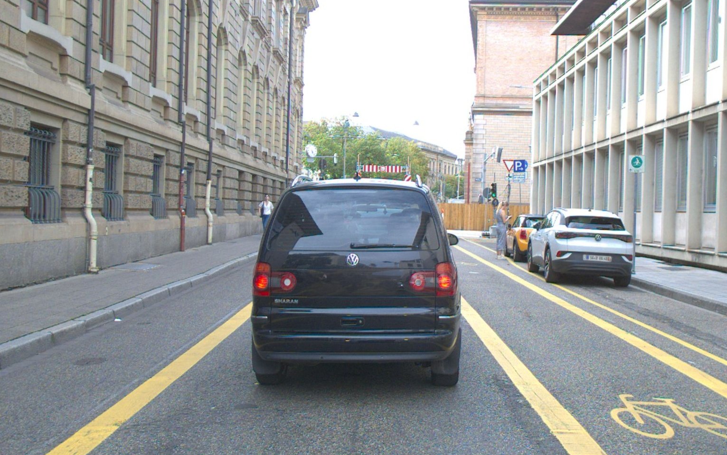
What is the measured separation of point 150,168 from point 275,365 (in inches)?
550

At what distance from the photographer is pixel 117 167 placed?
17.5 metres

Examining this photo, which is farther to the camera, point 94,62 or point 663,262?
point 663,262

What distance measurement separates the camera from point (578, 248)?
16.2m

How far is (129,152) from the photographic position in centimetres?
1766

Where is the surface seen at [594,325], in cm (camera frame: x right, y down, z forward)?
(318, 129, 1046)

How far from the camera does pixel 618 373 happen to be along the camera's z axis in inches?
292

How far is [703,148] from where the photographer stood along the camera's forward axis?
68.9ft

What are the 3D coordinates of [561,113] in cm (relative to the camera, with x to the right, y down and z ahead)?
(1007, -549, 3849)

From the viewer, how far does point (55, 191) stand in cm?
1396

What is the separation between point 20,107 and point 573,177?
27045mm

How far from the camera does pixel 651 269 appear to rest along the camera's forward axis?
19.5m

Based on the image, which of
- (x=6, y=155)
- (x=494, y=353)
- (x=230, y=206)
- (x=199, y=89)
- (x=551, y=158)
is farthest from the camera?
(x=551, y=158)

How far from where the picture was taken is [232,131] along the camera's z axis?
3019 centimetres

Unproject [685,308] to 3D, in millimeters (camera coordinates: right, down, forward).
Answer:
(5518, 1330, 12965)

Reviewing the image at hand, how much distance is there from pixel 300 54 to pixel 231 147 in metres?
23.1

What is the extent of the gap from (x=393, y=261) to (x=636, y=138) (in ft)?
75.2

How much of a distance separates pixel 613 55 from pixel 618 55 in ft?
0.63

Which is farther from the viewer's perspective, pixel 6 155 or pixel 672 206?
pixel 672 206

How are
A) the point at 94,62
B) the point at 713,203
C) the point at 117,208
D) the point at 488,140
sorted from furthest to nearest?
the point at 488,140, the point at 713,203, the point at 117,208, the point at 94,62

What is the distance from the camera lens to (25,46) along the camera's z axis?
12418mm

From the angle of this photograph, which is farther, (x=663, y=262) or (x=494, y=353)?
(x=663, y=262)

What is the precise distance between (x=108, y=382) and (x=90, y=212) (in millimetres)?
8860
